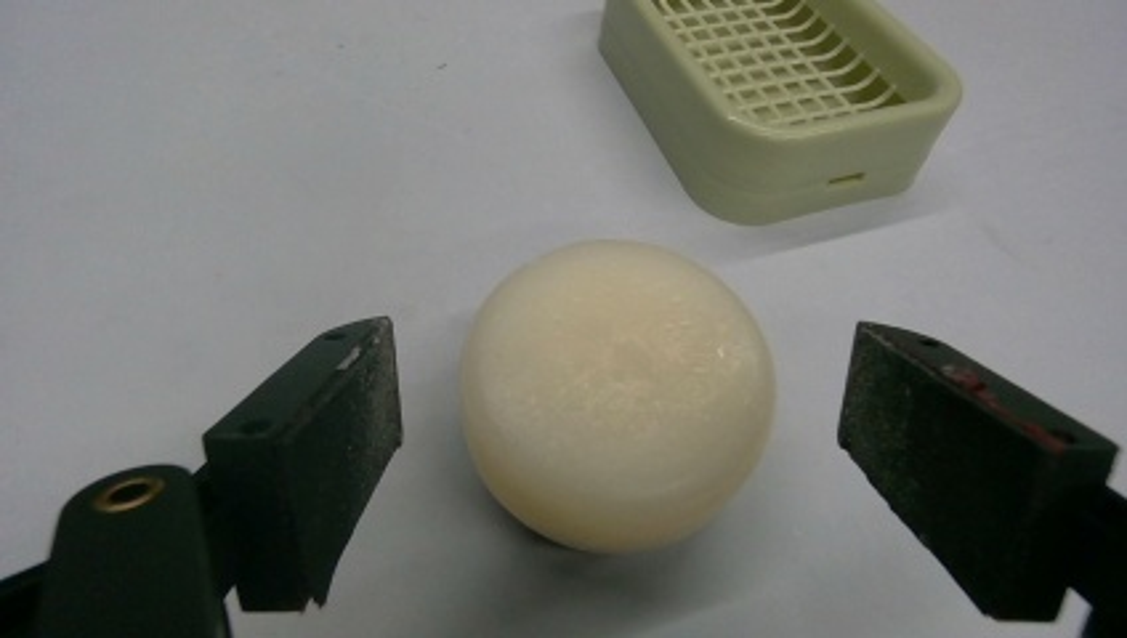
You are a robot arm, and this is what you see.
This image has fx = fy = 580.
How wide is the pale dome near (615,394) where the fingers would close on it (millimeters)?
62 mm

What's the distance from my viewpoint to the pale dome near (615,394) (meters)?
0.109 m

